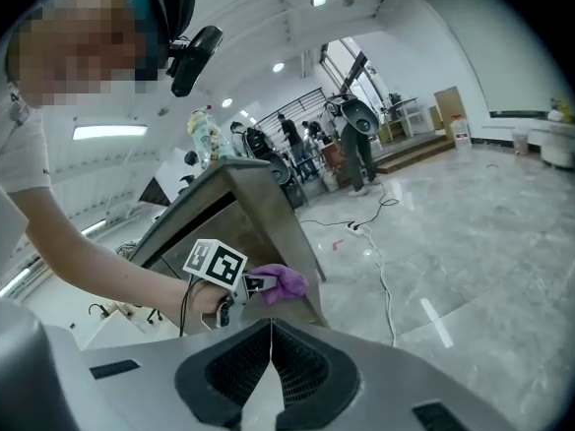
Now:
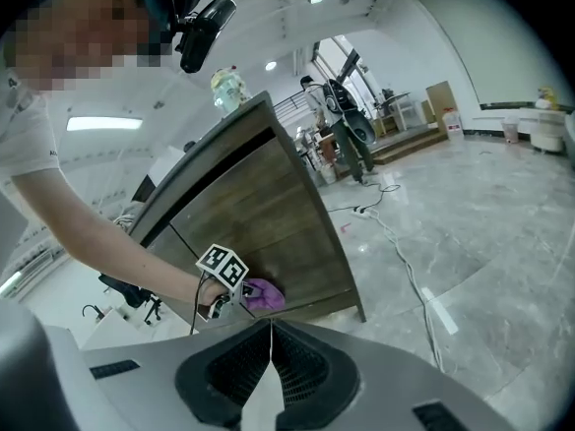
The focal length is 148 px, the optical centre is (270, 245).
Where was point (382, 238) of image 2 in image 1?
[369, 260]
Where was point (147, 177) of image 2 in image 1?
[153, 179]
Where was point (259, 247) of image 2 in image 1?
hidden
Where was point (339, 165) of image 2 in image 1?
[341, 173]
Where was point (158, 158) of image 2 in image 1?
[164, 162]
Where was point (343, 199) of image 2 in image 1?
[340, 211]
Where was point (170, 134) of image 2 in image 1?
[175, 139]
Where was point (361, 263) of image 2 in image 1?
[344, 286]
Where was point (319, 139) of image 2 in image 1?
[322, 146]
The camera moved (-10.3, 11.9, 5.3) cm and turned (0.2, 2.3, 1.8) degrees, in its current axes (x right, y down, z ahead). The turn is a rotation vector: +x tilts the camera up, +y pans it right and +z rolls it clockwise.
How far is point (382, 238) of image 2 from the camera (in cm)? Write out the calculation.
In image 1: (369, 260)
Lens distortion: too large to triangulate
Estimated depth ≈ 77.1 cm
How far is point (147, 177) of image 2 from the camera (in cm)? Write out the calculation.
In image 1: (153, 179)
Lens distortion: too large to triangulate
Estimated depth ≈ 310.5 cm
